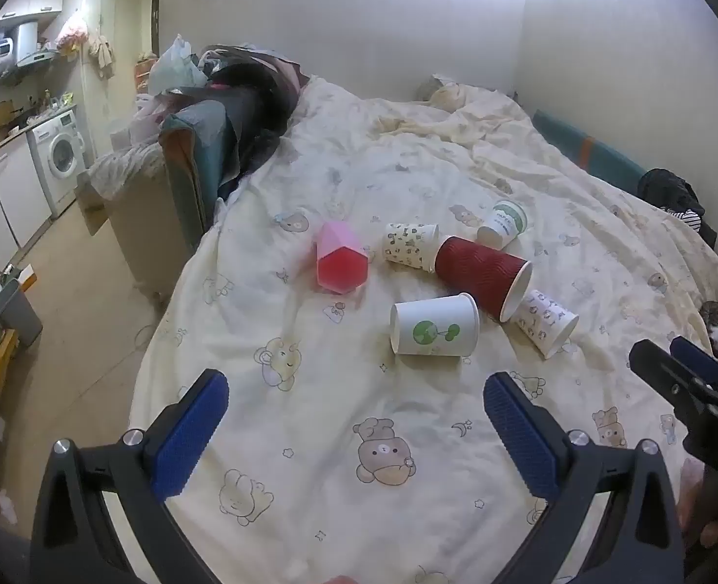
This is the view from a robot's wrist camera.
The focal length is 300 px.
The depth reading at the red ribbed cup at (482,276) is 35 centimeters.
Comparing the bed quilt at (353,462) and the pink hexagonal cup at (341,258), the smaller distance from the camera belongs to the bed quilt.
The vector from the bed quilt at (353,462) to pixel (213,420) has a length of 18 centimeters.
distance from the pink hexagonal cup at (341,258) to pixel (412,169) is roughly 47 centimeters
